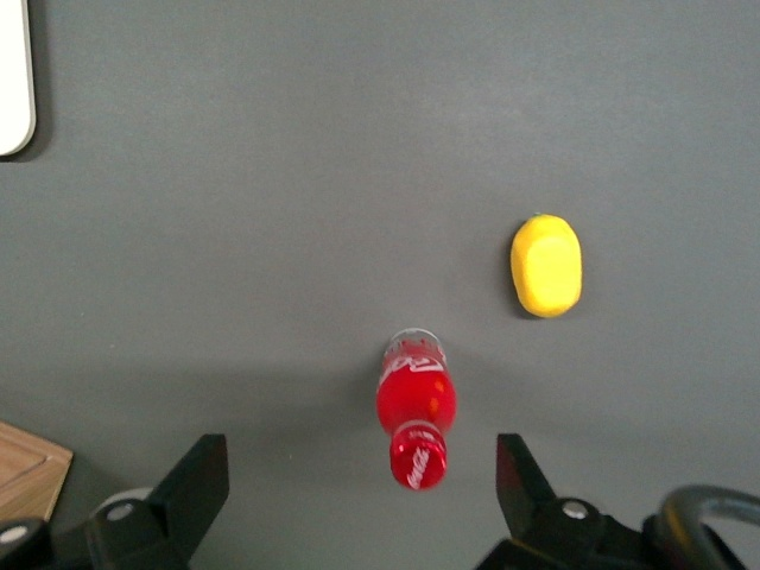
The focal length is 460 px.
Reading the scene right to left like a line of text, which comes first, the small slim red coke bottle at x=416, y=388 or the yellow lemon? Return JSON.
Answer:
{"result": "the yellow lemon"}
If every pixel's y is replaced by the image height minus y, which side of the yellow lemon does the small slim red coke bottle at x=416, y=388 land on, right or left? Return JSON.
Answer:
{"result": "left"}
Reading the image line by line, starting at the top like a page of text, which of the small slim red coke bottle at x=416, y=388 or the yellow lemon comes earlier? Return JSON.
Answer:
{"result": "the yellow lemon"}
